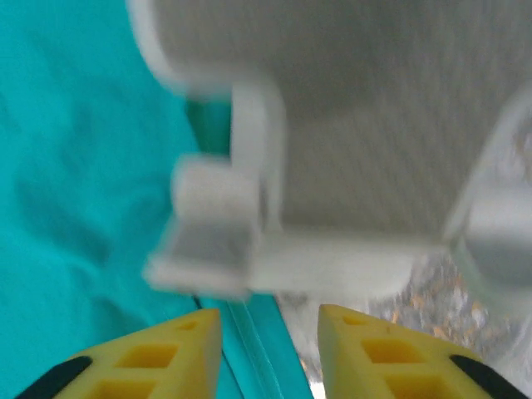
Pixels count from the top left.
In the pointing direction, the distance still to close between the jaws and the hem at <250, 350> is 1.8 cm.
The lateral shift required before the jaws line up with the hem at <250, 350> is 0.7 cm left.
Per the wrist feed, pointing the jaws at the hem at <250, 350> needs a move down.
